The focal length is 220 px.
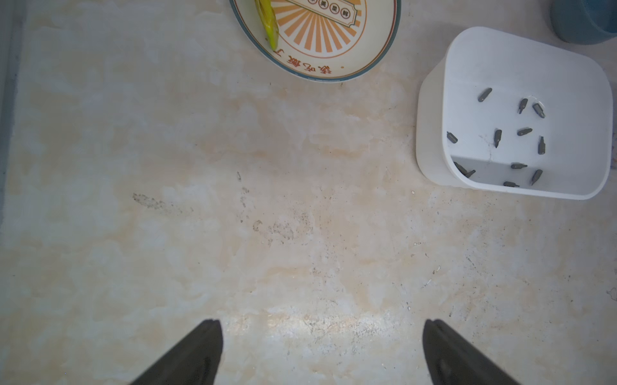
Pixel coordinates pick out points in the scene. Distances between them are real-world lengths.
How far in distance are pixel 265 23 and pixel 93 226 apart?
25.7cm

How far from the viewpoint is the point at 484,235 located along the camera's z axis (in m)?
0.303

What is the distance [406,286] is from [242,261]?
0.678 feet

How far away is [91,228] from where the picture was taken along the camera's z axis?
0.706 ft

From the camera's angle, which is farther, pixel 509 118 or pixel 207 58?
pixel 509 118

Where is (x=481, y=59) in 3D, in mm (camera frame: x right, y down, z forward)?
(205, -159, 262)

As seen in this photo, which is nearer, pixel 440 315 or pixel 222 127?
pixel 222 127

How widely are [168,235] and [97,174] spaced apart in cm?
8.8

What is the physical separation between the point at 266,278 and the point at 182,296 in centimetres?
8.8

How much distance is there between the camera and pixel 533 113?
1.048 feet

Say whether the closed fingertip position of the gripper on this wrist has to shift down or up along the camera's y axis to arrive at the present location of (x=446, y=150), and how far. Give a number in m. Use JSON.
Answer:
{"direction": "up", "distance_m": 0.096}

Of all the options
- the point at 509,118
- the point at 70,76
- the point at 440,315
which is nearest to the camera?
the point at 70,76

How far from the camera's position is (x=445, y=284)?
290mm

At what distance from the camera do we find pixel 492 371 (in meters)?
0.063

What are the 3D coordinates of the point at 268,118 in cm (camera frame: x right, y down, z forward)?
(-5.1, -8.7, 25.0)

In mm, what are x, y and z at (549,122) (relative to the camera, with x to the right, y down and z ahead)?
(360, -110, 326)

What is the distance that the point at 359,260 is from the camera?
26.8cm

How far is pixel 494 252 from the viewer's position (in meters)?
0.306

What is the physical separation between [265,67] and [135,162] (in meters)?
0.169

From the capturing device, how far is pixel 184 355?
0.229ft

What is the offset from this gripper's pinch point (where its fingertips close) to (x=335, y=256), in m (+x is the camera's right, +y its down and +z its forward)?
(0.028, 0.015, 0.167)

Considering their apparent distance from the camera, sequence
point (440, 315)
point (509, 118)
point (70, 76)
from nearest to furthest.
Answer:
point (70, 76), point (440, 315), point (509, 118)

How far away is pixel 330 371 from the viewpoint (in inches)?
10.15

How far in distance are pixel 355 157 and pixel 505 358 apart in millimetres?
345

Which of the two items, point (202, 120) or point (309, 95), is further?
point (309, 95)

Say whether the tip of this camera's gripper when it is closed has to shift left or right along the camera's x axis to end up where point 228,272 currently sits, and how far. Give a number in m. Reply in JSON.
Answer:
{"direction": "left", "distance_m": 0.093}

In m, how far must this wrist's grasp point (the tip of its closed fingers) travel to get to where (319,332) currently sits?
0.189
